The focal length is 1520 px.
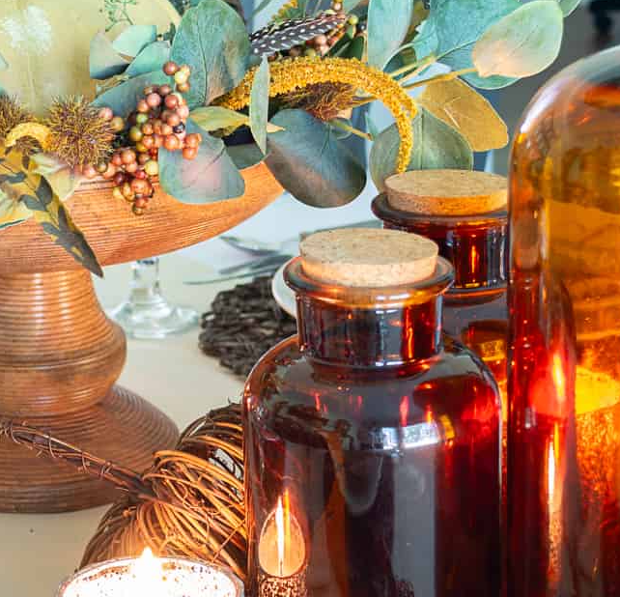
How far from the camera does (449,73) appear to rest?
0.69 metres

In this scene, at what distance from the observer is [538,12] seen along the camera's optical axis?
25.1 inches

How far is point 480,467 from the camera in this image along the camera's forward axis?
511 millimetres

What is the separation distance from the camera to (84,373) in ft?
2.65

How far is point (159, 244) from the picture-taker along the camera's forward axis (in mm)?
733

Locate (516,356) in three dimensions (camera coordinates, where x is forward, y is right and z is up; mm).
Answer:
(503, 68, -19)

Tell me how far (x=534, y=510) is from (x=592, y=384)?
0.05m

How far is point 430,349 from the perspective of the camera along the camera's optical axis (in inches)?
19.9

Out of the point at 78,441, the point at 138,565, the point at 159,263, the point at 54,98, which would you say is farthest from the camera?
the point at 159,263

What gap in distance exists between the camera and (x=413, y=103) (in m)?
0.64

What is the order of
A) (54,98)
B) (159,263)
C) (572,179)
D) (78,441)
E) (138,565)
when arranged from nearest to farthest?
(572,179) < (138,565) < (54,98) < (78,441) < (159,263)

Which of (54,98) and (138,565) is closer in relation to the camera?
(138,565)

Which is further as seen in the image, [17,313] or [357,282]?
[17,313]

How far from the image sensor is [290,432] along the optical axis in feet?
1.65

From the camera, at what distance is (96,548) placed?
2.05 ft

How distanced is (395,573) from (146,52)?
0.74 ft

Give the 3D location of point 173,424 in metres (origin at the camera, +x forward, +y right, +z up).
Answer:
(0.85, -0.08, -0.07)

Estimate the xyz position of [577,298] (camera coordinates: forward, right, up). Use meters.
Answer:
(0.47, 0.08, 0.00)

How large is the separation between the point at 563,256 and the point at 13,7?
31cm

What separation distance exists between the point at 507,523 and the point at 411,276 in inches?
3.8

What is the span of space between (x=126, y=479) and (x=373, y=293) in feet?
0.56

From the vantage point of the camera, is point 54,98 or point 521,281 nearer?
point 521,281

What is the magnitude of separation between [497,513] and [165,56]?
221mm
